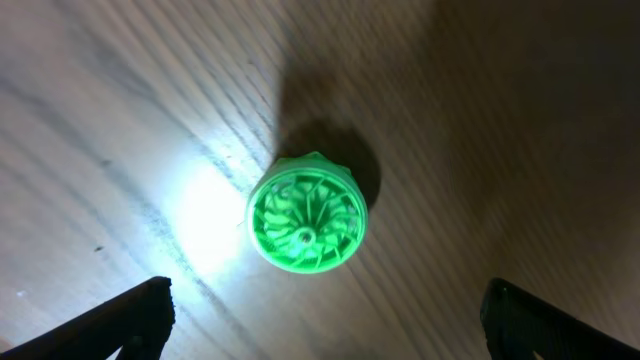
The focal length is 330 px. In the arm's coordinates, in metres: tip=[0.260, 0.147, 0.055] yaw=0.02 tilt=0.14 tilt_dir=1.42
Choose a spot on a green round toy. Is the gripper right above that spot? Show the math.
Green round toy: pixel (307, 215)
Going straight down, the gripper lands at: (317, 230)
Gap right in the image ~ -0.004 m
Gap up in the image ~ 0.006 m
Image right, in the arm's axes = (cos(yaw), sin(yaw)) = (cos(0.02), sin(0.02)) = (1.000, 0.020)
Image up, in the arm's axes = (-sin(yaw), cos(yaw)) = (-0.020, 1.000)
Move = gap right * image right + gap up * image up = -0.004 * (1.000, 0.020) + 0.006 * (-0.020, 1.000) = (-0.004, 0.006) m
New position = tip + move = (0.260, 0.147) + (-0.004, 0.006) = (0.256, 0.153) m
Length of the move = sqrt((-0.004)**2 + 0.006**2) = 0.007 m
Lined up (within 0.02 m)? 0.007 < 0.02, so yes
